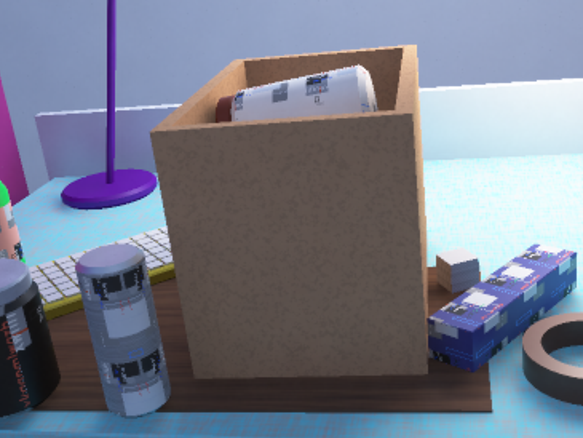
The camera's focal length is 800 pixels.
Quick sanity check: the box seen at (500, 307) more than 30 cm out from the camera? Return a boolean. True
Does the point at (93, 376) sit beyond the 38 cm mark from the camera? Return a boolean. True
Is the point at (3, 307) set back farther from the camera than the point at (93, 123)? Return a boolean. False
How far off is the point at (37, 344) from whoever took this picture, in centimeters? Roughly is fine. Leave out the unit. 67
Tell me the distance from the viewpoint to the point at (572, 119). Answer in centimeters. Roughly is fine. Leave out the unit. 114
